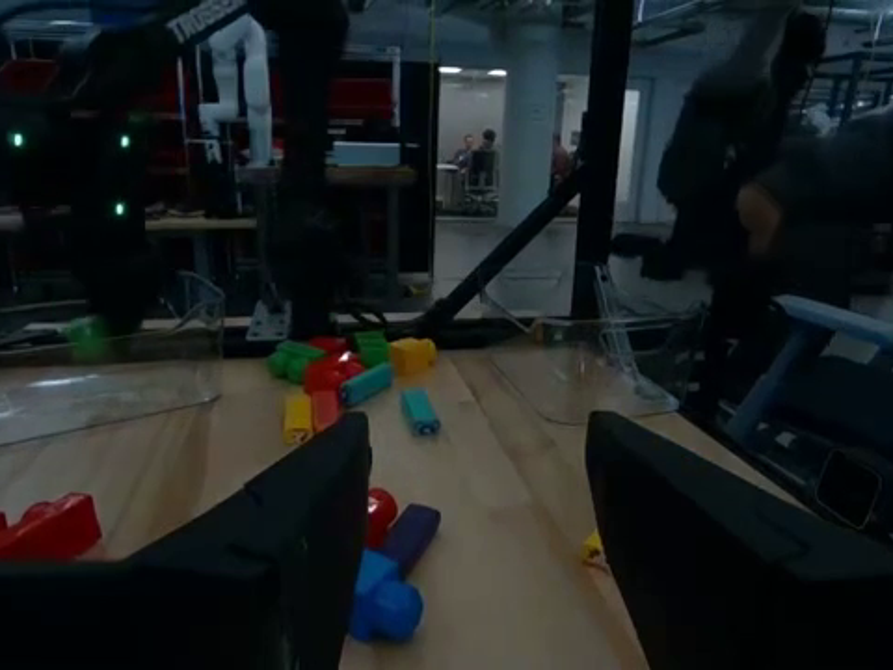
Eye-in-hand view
The sideways and vertical offset from the gripper's axis to the red block located at <58, 531> is 239 mm left and 179 mm down.
